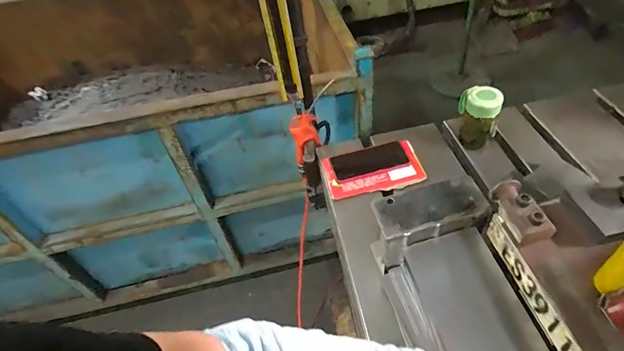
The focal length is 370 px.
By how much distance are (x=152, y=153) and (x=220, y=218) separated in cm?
37.3

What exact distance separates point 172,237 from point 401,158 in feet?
3.45

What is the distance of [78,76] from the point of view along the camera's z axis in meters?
2.09

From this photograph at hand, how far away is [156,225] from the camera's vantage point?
1.35m

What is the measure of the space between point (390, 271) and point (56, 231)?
124.0cm

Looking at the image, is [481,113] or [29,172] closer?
[481,113]

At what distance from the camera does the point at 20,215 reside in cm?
127.0

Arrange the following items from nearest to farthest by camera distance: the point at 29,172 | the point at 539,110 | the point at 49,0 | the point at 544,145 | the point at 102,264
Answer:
the point at 544,145 < the point at 539,110 < the point at 29,172 < the point at 102,264 < the point at 49,0

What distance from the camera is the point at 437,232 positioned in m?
0.56

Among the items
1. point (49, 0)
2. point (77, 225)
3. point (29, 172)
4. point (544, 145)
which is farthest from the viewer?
point (49, 0)

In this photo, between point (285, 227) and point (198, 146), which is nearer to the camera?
point (198, 146)

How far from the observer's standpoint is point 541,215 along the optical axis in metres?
0.47

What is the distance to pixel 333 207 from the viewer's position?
0.75 meters

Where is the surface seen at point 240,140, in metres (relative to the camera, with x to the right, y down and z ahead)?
(-0.225, -0.111, 1.195)

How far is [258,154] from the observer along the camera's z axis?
1260 mm

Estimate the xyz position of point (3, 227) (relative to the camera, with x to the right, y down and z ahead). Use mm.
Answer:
(-1024, 172, 1290)

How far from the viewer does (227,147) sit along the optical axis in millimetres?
1212

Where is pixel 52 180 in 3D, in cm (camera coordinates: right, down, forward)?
(-79.7, 1.5, 118.9)

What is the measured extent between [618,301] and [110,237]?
1.40 metres

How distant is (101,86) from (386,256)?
5.877 feet

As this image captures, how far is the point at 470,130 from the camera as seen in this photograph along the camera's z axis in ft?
2.63

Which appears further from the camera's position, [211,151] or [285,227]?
[285,227]

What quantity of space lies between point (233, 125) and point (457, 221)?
761 millimetres
